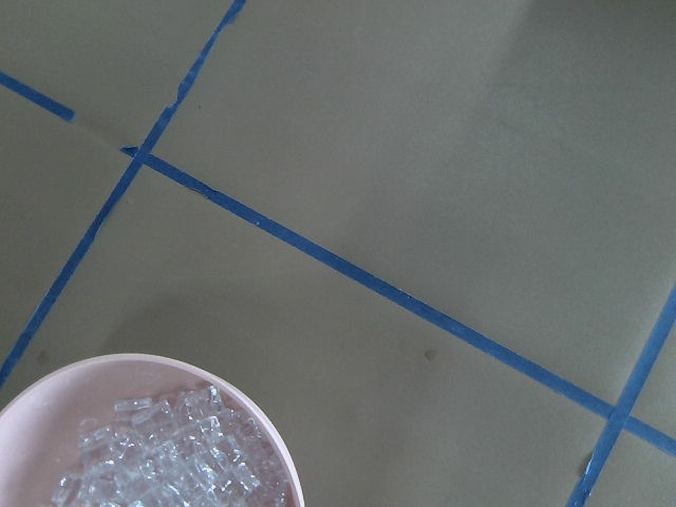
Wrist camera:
Of the surface at 216,190 and the surface at 576,490, the one farther from the camera is the surface at 216,190.
From where the picture was taken, the surface at 558,192 is about 14.2 in away.
The range from the camera to the surface at 286,312 is 14.4 in.
